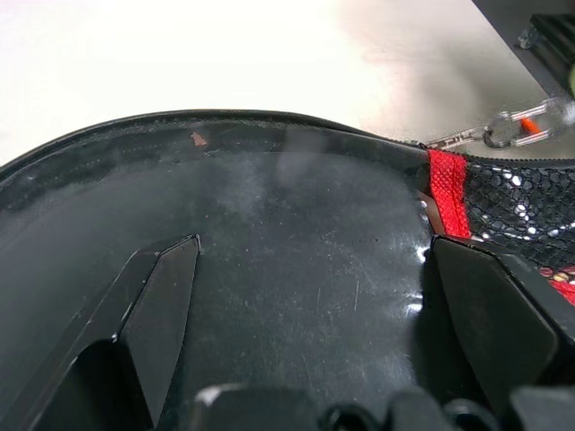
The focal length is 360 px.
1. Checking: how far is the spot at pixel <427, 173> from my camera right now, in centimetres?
11.8 cm
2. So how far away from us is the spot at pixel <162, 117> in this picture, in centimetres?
12.6 cm
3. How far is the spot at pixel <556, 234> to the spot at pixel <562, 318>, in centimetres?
5.8 cm
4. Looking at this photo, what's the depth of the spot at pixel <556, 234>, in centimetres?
10.5 cm
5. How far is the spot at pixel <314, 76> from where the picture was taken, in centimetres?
19.3 cm
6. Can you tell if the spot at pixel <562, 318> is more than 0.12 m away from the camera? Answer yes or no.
No
